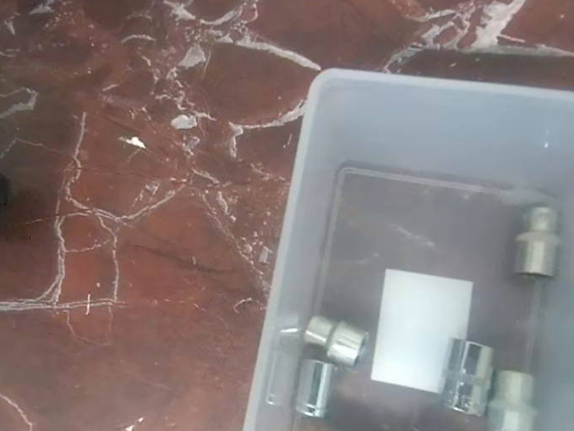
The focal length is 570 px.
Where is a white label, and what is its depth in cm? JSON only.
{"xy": [422, 330], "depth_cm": 24.3}
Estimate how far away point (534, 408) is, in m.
0.216
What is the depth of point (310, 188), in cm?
21.3
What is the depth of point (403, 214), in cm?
25.3
